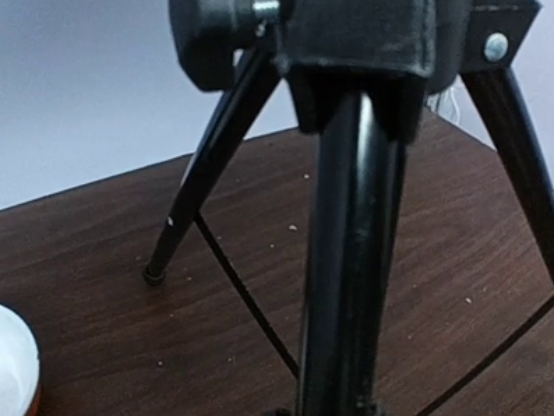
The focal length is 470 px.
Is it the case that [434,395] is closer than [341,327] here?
No

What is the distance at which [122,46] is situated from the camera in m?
0.424

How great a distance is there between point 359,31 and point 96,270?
0.365 metres

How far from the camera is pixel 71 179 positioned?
1.525 ft

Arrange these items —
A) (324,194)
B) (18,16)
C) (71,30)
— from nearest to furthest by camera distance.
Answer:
1. (324,194)
2. (18,16)
3. (71,30)

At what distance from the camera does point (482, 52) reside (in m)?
0.083

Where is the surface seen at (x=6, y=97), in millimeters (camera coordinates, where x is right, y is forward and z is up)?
(-257, 386, 101)

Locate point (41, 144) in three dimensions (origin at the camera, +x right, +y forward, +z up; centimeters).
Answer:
(-23.7, 42.9, 6.1)

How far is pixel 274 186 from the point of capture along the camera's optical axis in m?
0.487

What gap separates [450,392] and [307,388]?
0.908 ft

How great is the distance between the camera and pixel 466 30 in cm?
7.9

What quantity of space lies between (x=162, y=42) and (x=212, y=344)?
0.294 metres

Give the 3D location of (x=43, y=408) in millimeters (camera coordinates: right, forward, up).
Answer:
(-160, 275, -136)

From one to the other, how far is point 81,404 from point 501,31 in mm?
316

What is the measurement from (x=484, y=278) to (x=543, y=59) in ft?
1.121

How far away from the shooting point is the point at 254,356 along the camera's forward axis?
0.326 metres

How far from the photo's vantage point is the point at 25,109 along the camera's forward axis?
15.86 inches

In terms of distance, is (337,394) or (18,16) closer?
(337,394)

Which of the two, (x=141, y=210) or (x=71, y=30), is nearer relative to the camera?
(x=71, y=30)

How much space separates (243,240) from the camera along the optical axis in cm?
41.9

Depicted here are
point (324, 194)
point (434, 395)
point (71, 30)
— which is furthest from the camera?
point (71, 30)

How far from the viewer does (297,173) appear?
50.7cm

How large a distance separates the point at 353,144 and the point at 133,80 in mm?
430
